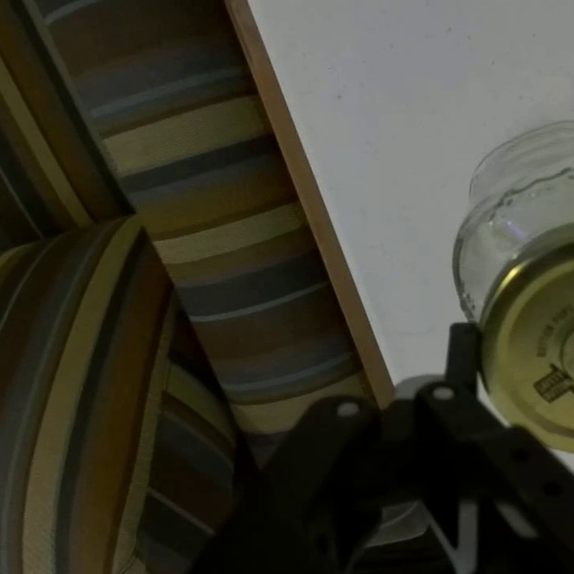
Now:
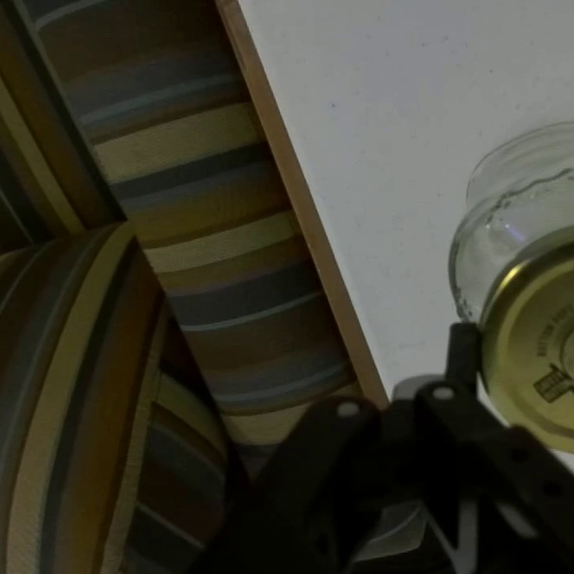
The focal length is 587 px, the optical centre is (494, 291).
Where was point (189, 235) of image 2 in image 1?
[198, 227]
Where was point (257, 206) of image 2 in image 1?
[264, 198]
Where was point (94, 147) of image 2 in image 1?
[103, 141]
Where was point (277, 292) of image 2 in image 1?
[284, 283]
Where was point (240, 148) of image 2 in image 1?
[246, 141]
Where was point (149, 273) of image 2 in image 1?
[158, 264]
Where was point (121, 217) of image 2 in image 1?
[129, 211]
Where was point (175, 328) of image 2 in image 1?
[184, 319]
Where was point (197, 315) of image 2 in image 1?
[205, 306]
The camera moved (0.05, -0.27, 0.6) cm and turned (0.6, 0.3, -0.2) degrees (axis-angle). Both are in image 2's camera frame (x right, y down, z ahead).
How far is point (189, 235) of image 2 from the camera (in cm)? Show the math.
Same point in image 1: (198, 227)
Lens distortion: small
Without the rotation = (198, 227) rotated by (-0.6, -0.3, 0.2) degrees = (195, 232)
Shift in x = 195 - 189 = 6 px, too small to triangulate
Estimated depth ≈ 37.3 cm
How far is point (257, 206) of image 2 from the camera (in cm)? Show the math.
Same point in image 1: (264, 198)
Lens distortion: small
Without the rotation = (264, 198) rotated by (-0.6, -0.3, 0.2) degrees = (261, 203)
Shift in x = 261 - 257 = 4 px, too small to triangulate
Estimated depth ≈ 36.9 cm
